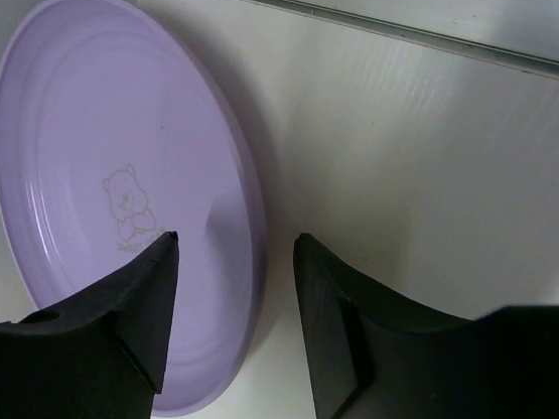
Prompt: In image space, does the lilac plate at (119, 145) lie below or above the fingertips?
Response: Above.

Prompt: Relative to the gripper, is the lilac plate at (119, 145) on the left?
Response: yes

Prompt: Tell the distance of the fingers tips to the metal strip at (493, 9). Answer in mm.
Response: Approximately 107 millimeters.

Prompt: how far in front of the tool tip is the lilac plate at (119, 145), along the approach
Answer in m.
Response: Approximately 0.060 meters.

